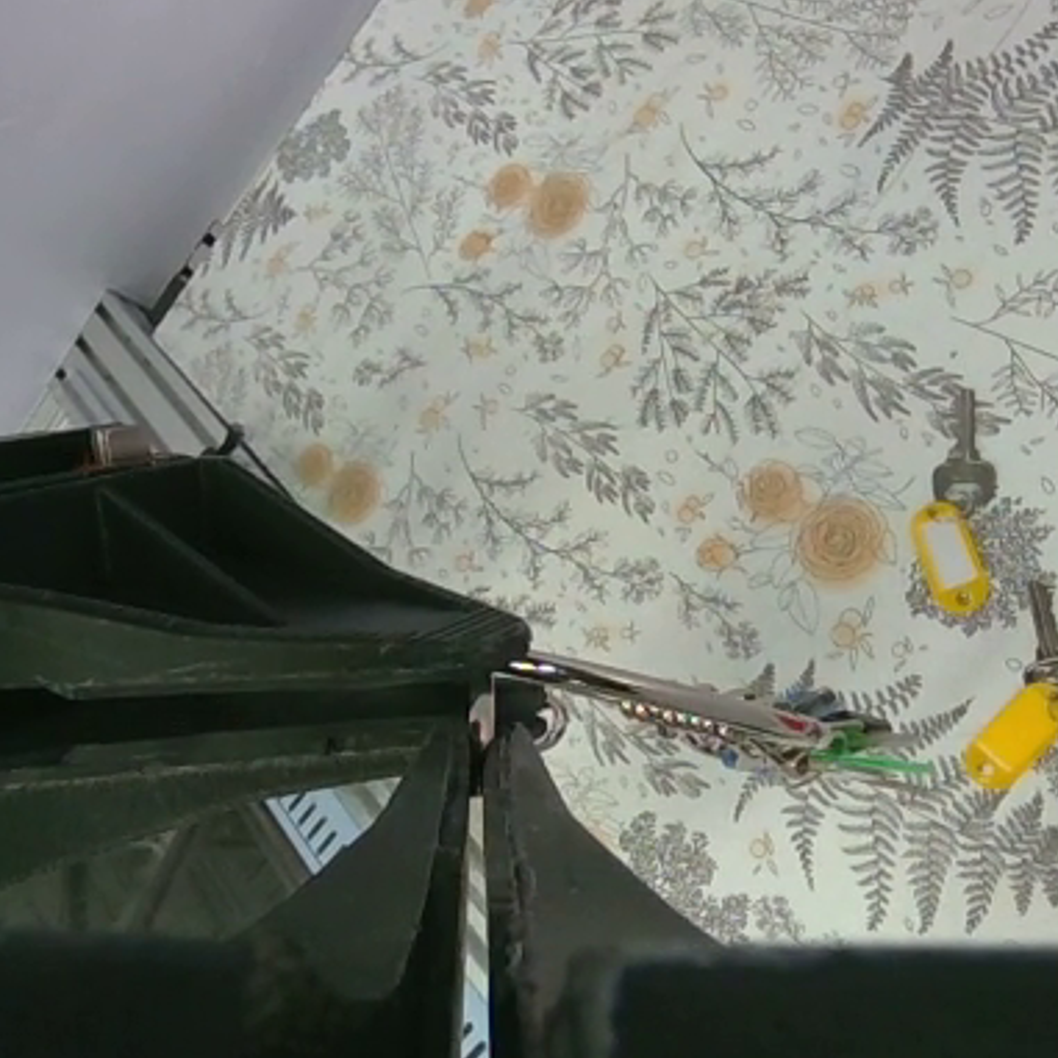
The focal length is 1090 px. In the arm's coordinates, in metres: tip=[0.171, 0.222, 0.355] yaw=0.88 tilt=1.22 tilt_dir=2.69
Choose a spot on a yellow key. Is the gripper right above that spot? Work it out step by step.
Yellow key: pixel (1028, 726)
Spot straight below the gripper: (968, 843)
Offset right in the image: about 0.027 m
Offset up in the image: about 0.044 m
Image right, in the arm's axes = (cos(yaw), sin(yaw)) = (cos(0.88), sin(0.88)) = (0.637, 0.771)
Image up, in the arm's axes = (-sin(yaw), cos(yaw)) = (-0.771, 0.637)
Move = offset right * image right + offset up * image up = 0.027 * (0.637, 0.771) + 0.044 * (-0.771, 0.637) = (-0.017, 0.049) m
Target = tip + move = (0.171, 0.222) + (-0.017, 0.049) = (0.154, 0.271) m
Distance to move = sqrt((-0.017)^2 + 0.049^2) = 0.052 m
Lined up (within 0.02 m)? 0.052 >= 0.02, so no
